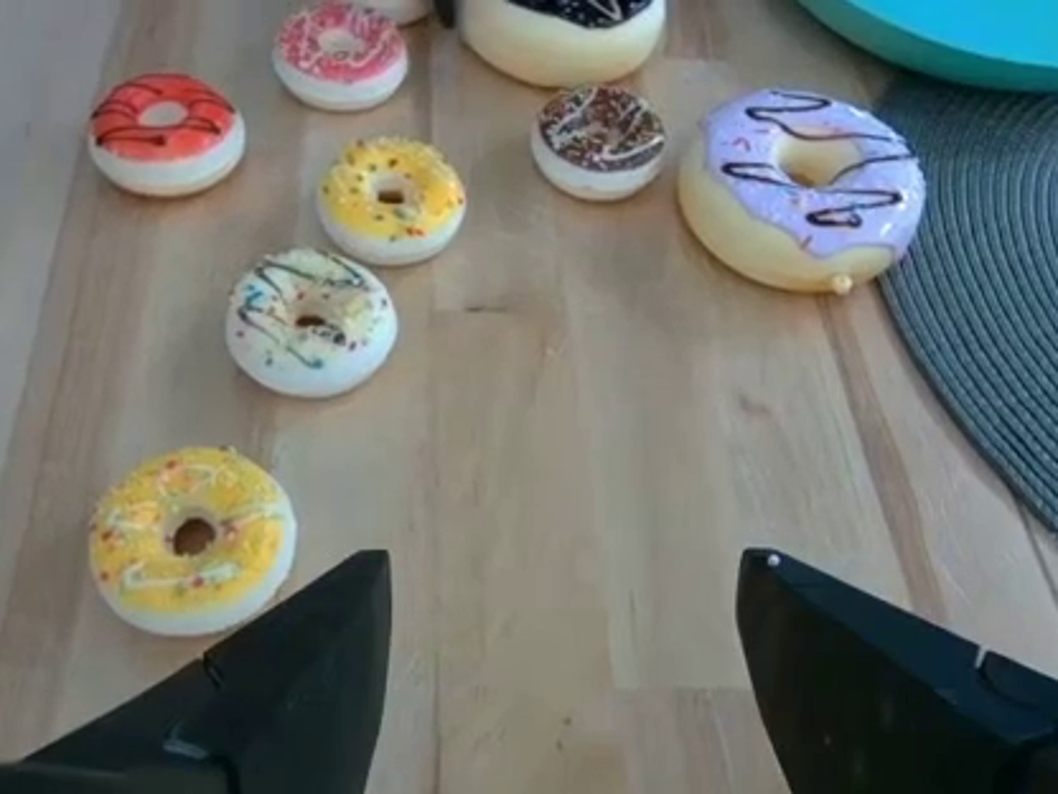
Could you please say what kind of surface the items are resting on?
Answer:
Most of them are resting on a light brown wooden surface.
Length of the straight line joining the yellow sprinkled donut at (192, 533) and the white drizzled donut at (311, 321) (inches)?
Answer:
3
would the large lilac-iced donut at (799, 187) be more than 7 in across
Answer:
Nope
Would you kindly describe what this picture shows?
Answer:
Several donuts, or donut-shaped items, with colourful icing are spread out in front of two dark gripper fingers, with part of a turquoise round object and a dark woven mat at the right.
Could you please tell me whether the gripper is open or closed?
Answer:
It is open.
